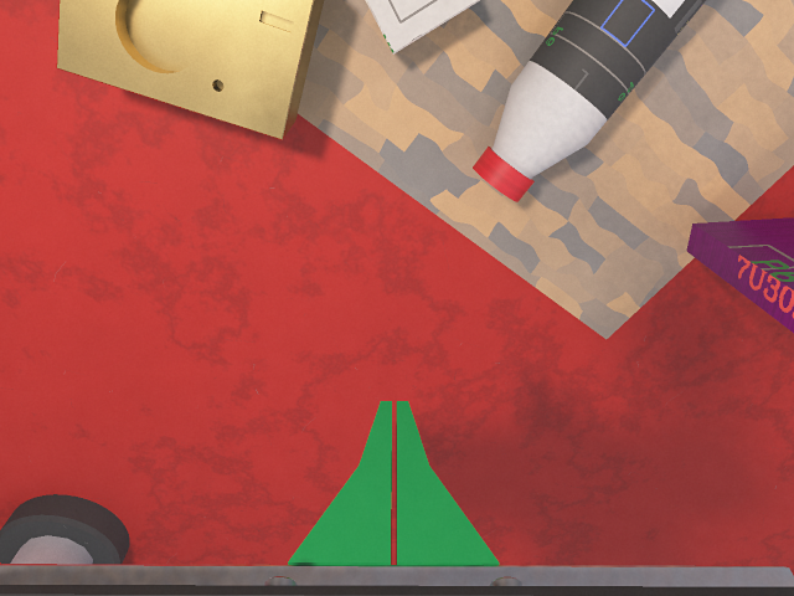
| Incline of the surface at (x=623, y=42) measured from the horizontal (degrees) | 4 |
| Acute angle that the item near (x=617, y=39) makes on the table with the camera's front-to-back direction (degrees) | 39 |
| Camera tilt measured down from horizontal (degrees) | 62 |
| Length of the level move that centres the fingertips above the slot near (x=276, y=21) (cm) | 9.0 |
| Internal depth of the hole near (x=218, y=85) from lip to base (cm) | 0.7 |
